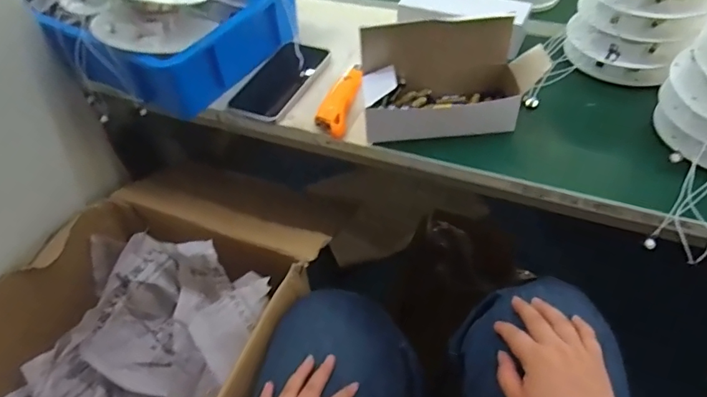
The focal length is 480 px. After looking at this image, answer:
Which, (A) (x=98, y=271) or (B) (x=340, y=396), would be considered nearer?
(B) (x=340, y=396)

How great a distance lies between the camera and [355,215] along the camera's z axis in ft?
4.901

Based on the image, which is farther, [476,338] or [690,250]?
[476,338]

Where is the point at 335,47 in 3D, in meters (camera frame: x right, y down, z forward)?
(-0.027, -0.219, 0.702)

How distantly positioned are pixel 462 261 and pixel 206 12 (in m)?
0.616

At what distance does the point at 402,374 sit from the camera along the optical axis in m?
0.563

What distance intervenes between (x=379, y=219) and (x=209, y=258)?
0.885 m

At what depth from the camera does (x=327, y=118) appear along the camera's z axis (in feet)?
1.866

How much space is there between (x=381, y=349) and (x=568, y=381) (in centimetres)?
22.5

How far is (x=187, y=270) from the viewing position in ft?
2.384

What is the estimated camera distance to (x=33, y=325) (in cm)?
70.7

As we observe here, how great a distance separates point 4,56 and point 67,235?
0.907 feet

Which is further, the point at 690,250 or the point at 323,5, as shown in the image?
the point at 323,5

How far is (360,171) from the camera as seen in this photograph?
1487mm

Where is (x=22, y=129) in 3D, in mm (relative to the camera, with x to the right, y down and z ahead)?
(-555, -115, 808)

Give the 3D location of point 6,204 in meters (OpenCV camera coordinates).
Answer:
(-0.609, 0.011, 0.847)

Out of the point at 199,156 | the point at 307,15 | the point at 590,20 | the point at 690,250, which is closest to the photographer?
the point at 690,250

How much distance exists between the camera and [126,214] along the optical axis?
0.752 metres

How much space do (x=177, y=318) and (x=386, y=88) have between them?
1.503 ft

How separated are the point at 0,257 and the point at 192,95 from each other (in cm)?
56.6

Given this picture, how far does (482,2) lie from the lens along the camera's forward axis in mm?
667

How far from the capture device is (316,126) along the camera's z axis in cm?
58.5

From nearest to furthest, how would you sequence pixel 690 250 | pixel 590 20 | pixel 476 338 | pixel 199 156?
pixel 690 250
pixel 476 338
pixel 590 20
pixel 199 156
